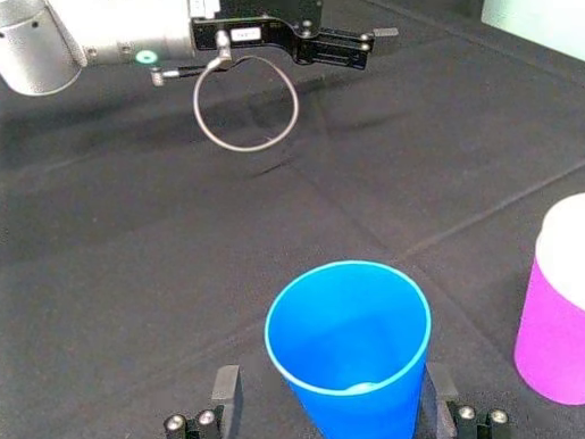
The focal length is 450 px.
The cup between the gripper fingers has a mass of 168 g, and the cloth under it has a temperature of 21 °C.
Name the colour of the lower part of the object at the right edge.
Bright magenta or purple
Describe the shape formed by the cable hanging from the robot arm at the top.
The cable forms a round loop.
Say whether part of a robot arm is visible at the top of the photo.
Yes, it is visible.
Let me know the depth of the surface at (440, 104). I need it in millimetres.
445
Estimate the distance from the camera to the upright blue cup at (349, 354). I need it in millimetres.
215
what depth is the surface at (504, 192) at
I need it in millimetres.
339
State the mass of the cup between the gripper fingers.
The cup between the gripper fingers has a mass of 168 g.
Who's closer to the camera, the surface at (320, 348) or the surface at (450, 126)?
surface at (320, 348)
